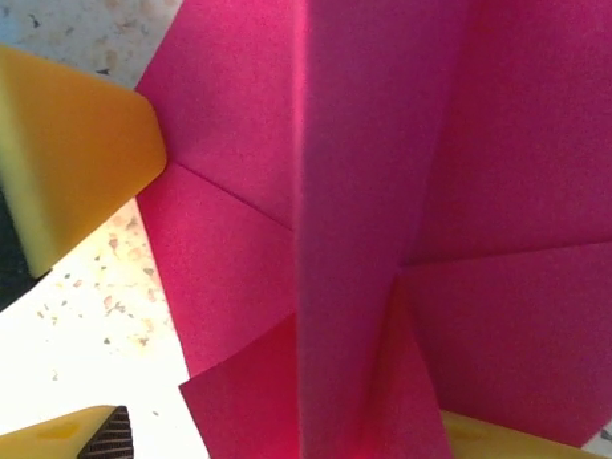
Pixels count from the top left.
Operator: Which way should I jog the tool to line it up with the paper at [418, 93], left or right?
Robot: right
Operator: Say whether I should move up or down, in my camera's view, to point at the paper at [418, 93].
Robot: up
